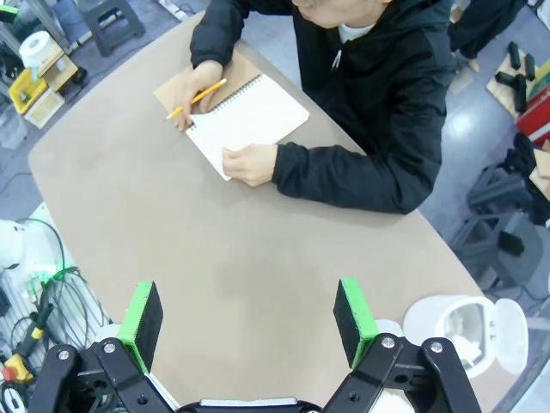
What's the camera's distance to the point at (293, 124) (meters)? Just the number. 0.606
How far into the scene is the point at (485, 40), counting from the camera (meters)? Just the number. 1.315
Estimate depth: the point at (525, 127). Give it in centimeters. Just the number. 148.0
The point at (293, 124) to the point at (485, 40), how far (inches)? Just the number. 63.5
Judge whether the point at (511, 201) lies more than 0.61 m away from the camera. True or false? true
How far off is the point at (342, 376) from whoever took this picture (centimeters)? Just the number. 51.0
